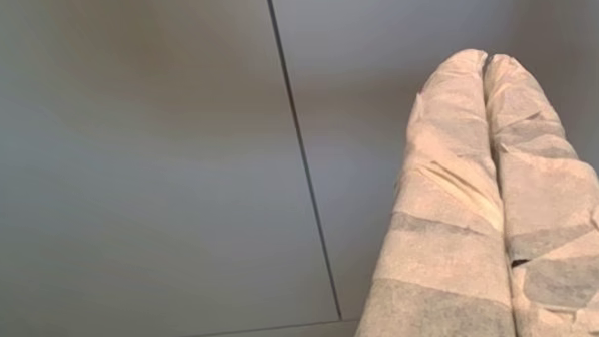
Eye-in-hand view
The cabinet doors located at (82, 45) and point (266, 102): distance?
I'd say 181 millimetres.
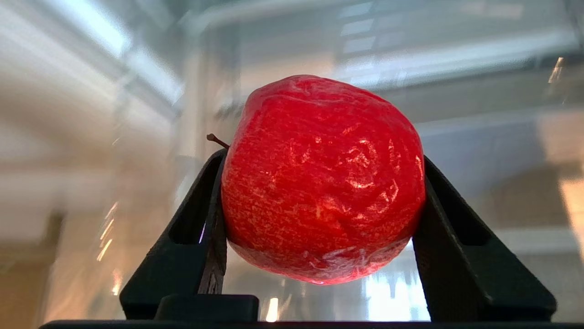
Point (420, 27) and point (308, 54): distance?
I'd say 136 millimetres.
